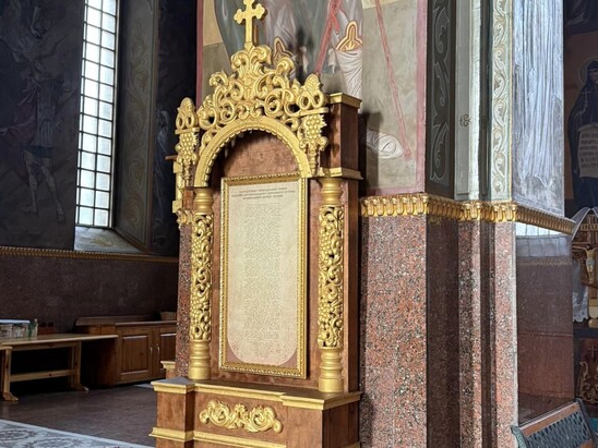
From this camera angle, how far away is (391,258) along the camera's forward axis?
501 cm

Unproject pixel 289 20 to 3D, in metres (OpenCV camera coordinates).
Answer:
(-0.07, -1.49, 5.68)

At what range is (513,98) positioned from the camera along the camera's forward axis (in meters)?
5.43

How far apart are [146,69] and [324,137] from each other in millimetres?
10839

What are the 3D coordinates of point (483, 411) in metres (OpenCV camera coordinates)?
(1.25, 1.26, 5.19)

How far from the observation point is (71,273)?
42.8 ft

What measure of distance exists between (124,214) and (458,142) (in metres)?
10.5

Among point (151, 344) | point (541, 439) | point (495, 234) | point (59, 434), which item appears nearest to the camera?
point (541, 439)

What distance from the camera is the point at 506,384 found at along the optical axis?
523 centimetres

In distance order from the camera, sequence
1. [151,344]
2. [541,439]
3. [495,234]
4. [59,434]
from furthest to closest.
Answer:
1. [151,344]
2. [59,434]
3. [495,234]
4. [541,439]

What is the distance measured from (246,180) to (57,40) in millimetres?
9058

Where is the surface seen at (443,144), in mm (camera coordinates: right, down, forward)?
(976, -538, 5211)

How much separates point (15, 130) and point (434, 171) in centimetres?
920

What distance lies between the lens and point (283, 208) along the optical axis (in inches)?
206

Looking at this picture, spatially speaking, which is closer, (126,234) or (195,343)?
(195,343)

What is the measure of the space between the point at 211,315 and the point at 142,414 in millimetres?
5150

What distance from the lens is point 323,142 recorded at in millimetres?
4904

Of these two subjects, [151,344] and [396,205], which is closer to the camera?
[396,205]

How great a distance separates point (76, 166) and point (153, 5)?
370 cm

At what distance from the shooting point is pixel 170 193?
15421mm

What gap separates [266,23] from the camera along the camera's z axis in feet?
19.0

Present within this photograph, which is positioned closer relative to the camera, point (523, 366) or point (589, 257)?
point (523, 366)

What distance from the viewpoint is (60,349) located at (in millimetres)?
12767
